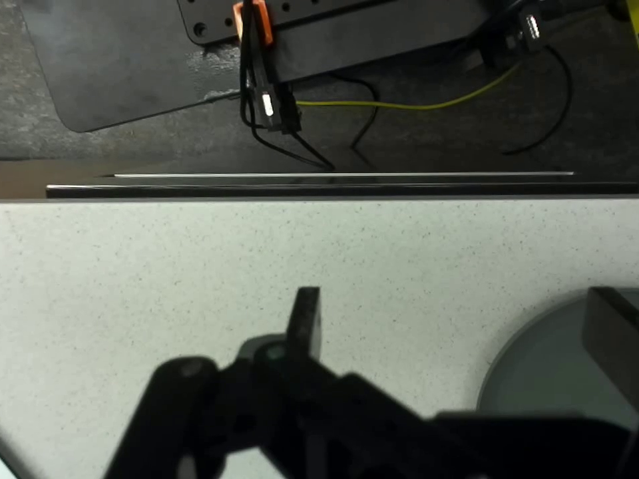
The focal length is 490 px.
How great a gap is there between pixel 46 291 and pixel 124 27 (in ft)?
0.86

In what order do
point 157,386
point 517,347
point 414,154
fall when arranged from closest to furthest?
point 157,386 → point 517,347 → point 414,154

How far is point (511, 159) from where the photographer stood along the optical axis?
1279 millimetres

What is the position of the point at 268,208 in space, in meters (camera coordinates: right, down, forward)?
(-0.045, -0.027, 0.438)

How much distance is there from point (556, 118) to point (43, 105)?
4.396ft

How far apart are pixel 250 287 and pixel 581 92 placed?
1153 mm

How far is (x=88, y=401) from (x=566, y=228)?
1.575 feet

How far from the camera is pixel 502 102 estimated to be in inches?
48.97

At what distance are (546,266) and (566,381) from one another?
0.12 meters

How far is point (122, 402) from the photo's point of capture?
1.615ft

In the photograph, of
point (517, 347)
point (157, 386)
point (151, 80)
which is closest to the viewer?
point (157, 386)

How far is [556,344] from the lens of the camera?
0.44 meters

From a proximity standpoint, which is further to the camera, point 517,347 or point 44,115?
point 44,115

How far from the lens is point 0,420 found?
0.51 meters

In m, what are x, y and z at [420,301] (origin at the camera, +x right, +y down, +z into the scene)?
(0.094, 0.057, 0.446)

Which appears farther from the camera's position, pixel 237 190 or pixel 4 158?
pixel 4 158

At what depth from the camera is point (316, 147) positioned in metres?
1.31

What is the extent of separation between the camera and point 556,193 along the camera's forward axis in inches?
17.11

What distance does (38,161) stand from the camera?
4.086 ft

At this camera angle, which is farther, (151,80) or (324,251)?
(151,80)

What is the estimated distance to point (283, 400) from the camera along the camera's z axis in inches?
4.10

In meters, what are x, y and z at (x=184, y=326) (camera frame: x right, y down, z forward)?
(-0.126, 0.082, 0.469)

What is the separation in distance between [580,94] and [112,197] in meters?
1.20
